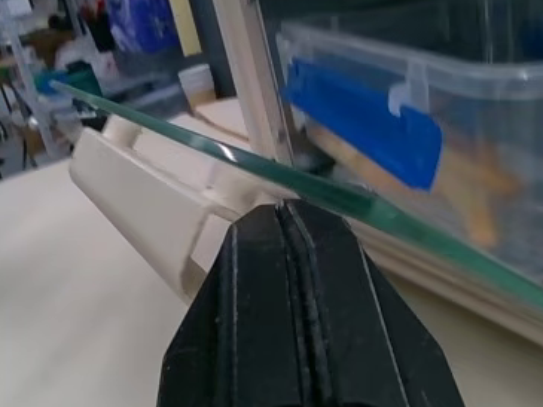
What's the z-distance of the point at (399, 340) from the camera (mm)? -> 65 mm.
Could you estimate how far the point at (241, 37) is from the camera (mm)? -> 326 mm.
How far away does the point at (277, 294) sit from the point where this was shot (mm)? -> 68 mm.
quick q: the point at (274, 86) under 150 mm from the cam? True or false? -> False.
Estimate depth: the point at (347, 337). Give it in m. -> 0.064 m.
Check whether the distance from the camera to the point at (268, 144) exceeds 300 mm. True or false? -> True.
